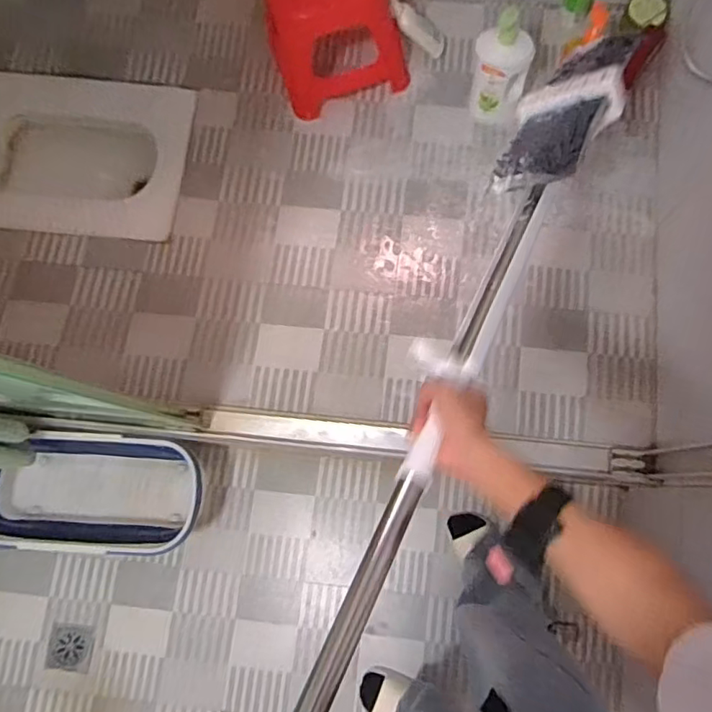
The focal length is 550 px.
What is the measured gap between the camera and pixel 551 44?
1.431 meters

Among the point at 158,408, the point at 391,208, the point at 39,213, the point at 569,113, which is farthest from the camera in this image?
the point at 39,213

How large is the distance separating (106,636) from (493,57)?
1608mm

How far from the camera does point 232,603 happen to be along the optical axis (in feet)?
4.340

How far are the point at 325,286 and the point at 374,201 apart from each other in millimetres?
249

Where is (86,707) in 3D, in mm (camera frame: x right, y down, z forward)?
(-617, 817, 1327)

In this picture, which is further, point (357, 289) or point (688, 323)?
point (357, 289)

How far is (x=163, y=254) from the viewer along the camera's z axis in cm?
138.4

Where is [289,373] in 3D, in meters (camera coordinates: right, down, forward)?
(-0.144, 0.041, 1.275)

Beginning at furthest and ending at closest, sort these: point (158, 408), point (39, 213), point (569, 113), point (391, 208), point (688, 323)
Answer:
point (39, 213) → point (391, 208) → point (158, 408) → point (688, 323) → point (569, 113)

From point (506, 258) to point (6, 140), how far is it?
4.831 feet

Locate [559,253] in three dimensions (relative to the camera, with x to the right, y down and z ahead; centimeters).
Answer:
(47.3, -23.5, 124.7)

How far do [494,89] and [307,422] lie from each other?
87.6cm

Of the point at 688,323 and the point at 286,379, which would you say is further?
the point at 286,379

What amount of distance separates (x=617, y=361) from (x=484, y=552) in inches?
34.49

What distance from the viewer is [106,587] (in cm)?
139.4

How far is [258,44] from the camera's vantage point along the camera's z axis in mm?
1493

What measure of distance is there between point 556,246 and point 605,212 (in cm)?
17.1

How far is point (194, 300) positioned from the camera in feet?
4.413

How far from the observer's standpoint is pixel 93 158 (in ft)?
4.982

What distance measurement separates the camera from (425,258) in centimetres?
130.3

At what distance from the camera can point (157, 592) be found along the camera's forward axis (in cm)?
135.4

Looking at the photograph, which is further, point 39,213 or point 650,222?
point 39,213
